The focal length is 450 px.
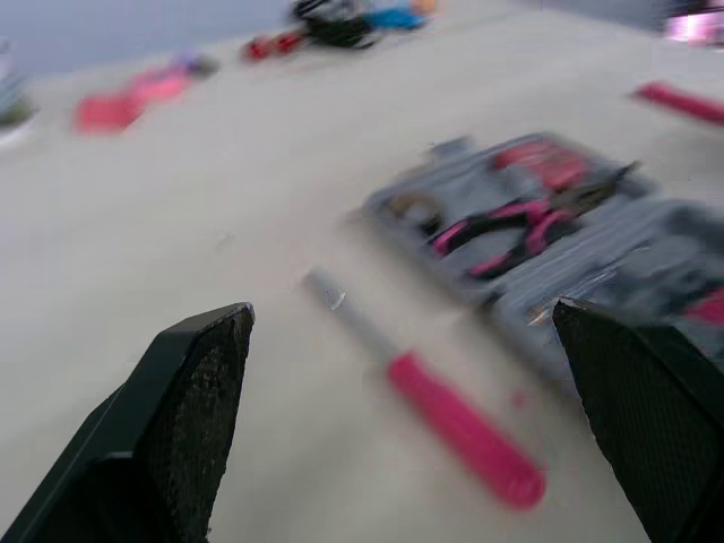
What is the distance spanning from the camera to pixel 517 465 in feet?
0.611

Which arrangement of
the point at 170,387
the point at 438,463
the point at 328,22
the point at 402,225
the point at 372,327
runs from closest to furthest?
the point at 170,387 → the point at 438,463 → the point at 372,327 → the point at 402,225 → the point at 328,22

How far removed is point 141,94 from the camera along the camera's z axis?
47.3cm

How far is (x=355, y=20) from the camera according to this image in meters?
0.615

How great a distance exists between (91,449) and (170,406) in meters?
0.010

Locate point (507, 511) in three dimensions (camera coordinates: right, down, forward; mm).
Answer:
(57, 95, 176)

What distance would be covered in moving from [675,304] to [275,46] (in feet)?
1.817

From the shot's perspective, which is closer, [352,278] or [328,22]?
[352,278]

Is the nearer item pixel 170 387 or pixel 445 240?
pixel 170 387

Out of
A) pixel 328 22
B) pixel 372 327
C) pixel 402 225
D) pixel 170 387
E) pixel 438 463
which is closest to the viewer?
pixel 170 387

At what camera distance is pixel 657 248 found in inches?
10.64

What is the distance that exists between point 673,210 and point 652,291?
0.082 metres

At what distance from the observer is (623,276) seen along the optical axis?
25.6 cm

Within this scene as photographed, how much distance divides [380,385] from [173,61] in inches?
21.76

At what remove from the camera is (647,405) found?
0.230 feet

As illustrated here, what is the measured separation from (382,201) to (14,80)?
0.381 metres

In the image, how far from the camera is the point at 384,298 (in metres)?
0.257

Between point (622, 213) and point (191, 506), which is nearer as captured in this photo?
point (191, 506)

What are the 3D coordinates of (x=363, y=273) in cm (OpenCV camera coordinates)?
(-0.1, -0.1, 27.2)

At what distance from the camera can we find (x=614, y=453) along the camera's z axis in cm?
8.0

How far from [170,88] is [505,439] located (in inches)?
19.59

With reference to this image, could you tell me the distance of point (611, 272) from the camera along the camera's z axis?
0.257 m

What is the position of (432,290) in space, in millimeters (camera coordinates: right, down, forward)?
(40, 9, 260)
